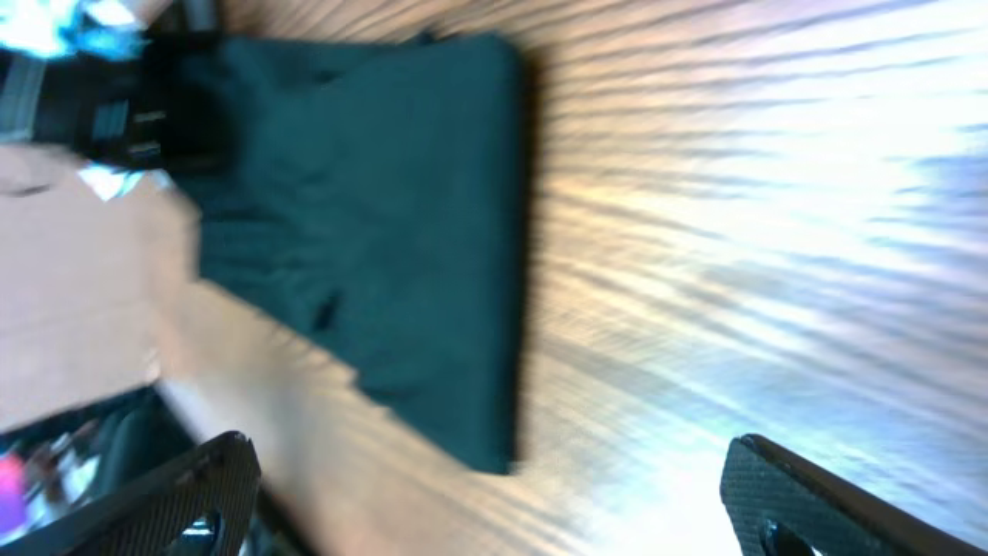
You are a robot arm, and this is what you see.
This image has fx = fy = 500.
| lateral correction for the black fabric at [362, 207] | 8.0 cm to the left |
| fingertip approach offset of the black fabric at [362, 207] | 22.5 cm |
